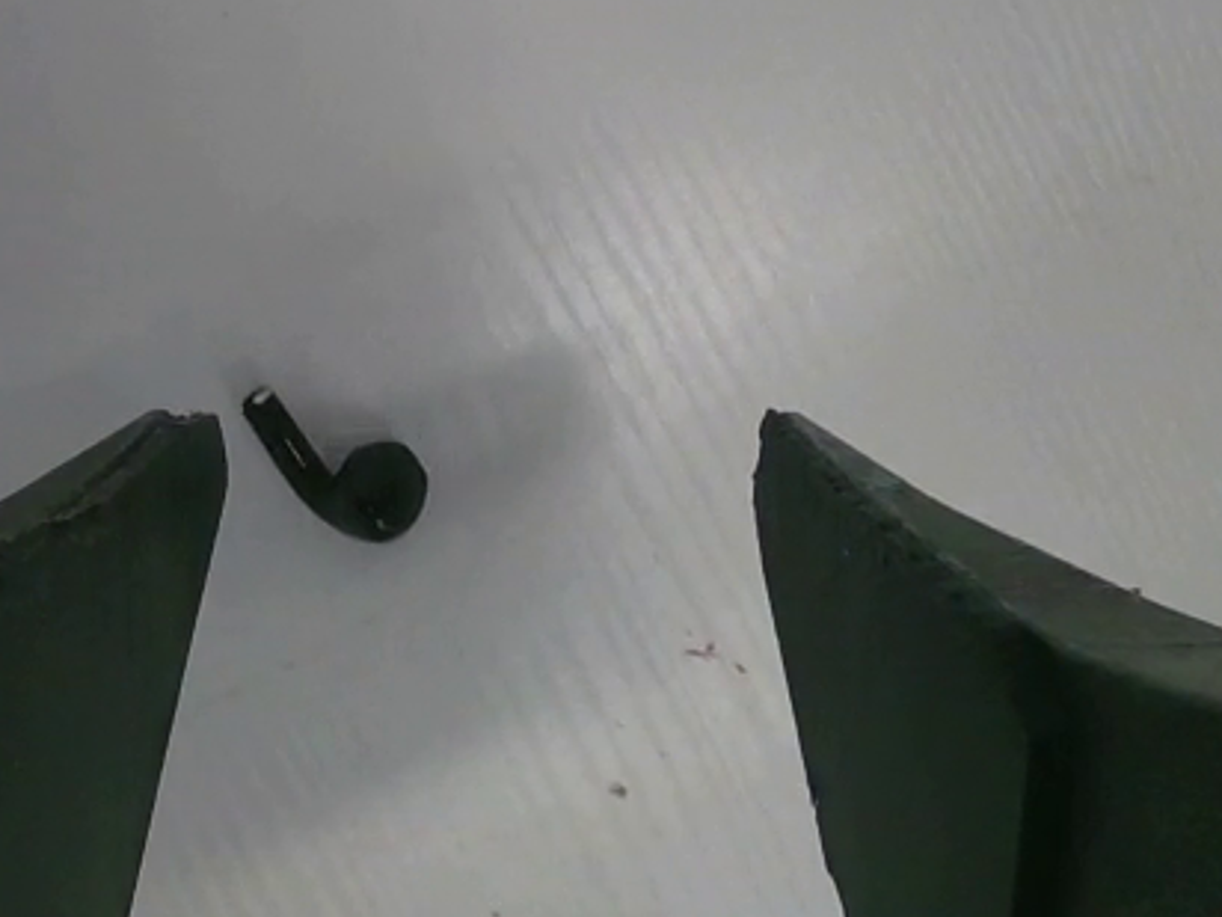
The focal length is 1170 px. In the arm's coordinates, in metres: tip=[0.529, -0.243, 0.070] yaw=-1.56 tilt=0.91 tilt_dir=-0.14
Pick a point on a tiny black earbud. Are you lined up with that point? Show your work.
Tiny black earbud: at (369, 500)
Going straight down, the gripper lands at: (436, 411)
Gap right in the picture ≈ -0.011 m
Gap up in the picture ≈ -0.013 m
Picture right, in the arm's axes = (cos(yaw), sin(yaw)) = (cos(-1.56), sin(-1.56)) = (0.011, -1.000)
Picture up, in the arm's axes = (-sin(yaw), cos(yaw)) = (1.000, 0.011)
Move = gap right × picture right + gap up × picture up = -0.011 × (0.011, -1.000) + (-0.013) × (1.000, 0.011) = (-0.013, 0.011) m
New position = tip + move = (0.529, -0.243) + (-0.013, 0.011) = (0.516, -0.232) m
Distance to move = √((-0.013)² + 0.011²) = 0.017 m
Lined up (within 0.02 m)? 0.017 < 0.02, so yes
